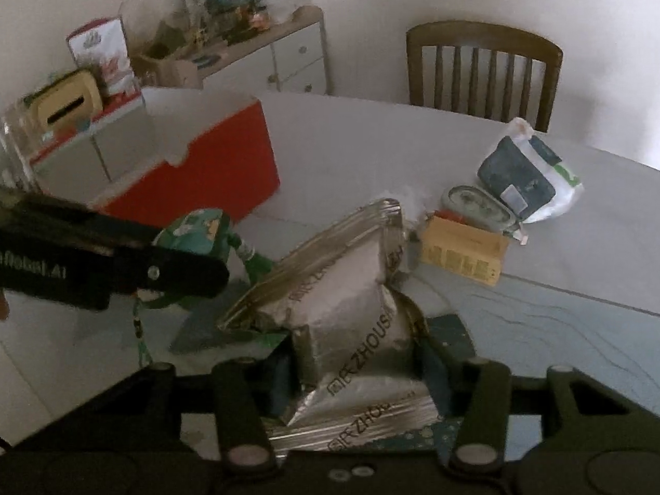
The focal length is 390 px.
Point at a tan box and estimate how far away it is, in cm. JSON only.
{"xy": [469, 251], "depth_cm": 29.5}
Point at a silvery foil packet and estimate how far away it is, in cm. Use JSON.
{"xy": [353, 329], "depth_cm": 12.5}
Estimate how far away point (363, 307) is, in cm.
12.9
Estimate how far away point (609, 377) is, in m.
0.234
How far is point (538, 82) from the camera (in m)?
0.940
